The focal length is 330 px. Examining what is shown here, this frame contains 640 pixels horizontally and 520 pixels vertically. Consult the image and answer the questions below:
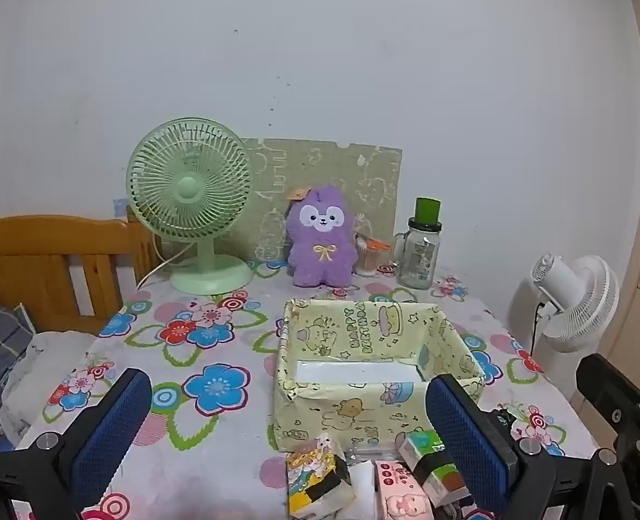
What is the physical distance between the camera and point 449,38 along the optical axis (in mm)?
617

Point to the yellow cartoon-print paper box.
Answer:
(370,363)

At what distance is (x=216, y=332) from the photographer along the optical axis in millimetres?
474

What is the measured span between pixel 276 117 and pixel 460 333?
1.832 ft

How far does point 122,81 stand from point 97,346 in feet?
1.928

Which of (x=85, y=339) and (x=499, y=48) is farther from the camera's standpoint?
(x=499, y=48)

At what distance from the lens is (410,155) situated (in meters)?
0.715

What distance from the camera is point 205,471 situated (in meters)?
0.250

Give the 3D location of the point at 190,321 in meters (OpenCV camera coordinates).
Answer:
(-0.207, 0.098, 0.492)

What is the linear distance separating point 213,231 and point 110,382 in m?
0.301

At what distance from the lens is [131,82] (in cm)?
58.0

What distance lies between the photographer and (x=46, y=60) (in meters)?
0.501

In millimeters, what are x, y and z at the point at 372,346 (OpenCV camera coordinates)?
(68, 109, 404)

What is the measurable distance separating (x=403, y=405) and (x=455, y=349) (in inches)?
4.07

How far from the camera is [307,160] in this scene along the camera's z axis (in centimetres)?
70.0

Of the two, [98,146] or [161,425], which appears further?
[98,146]

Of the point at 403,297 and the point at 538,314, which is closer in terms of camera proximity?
the point at 403,297

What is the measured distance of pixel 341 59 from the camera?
0.624 m
